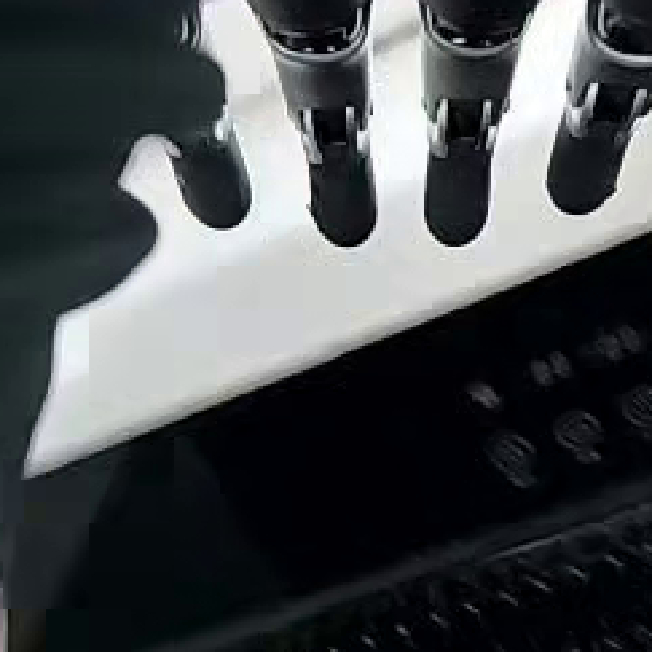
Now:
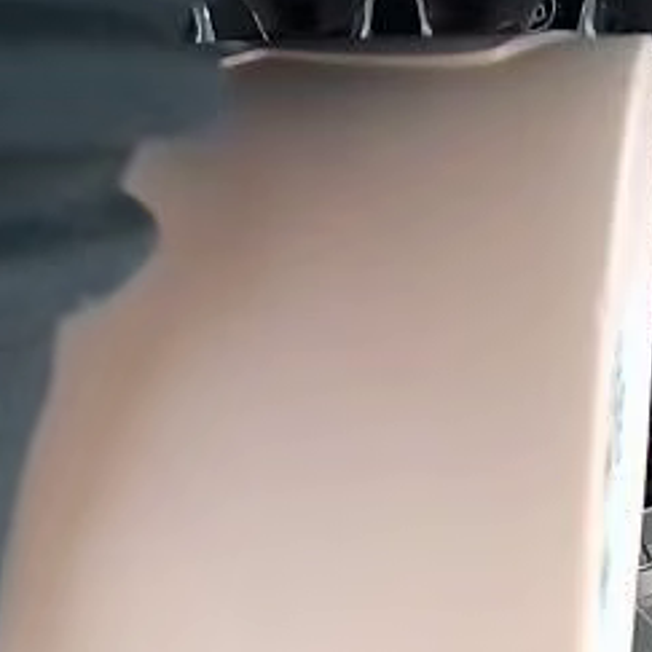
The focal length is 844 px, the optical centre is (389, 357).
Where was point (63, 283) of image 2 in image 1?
on the gripper
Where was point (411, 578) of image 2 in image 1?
out of view
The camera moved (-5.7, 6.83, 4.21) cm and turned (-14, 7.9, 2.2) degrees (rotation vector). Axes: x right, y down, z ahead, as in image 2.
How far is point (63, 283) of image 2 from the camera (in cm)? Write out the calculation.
Same point in image 1: it moves with the camera, so can't triangulate
Depth by eye: about 6.0 cm
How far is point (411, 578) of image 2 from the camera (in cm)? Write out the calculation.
Same point in image 1: out of view, so can't triangulate
Depth by eye: about 6.9 cm
